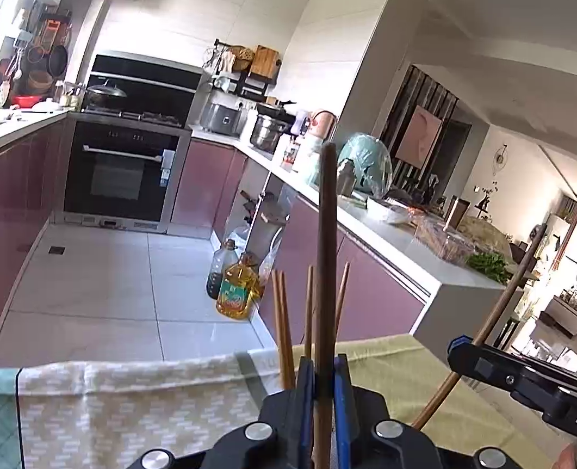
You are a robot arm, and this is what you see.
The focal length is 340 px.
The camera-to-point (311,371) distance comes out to 0.11 metres.
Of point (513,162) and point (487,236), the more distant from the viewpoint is point (513,162).
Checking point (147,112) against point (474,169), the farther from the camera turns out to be point (474,169).
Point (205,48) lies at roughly 2.42 metres from the camera.
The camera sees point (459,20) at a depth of 2.09 metres.
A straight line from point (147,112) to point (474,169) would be 4.19 metres long.
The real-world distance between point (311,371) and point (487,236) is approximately 2.48 metres.
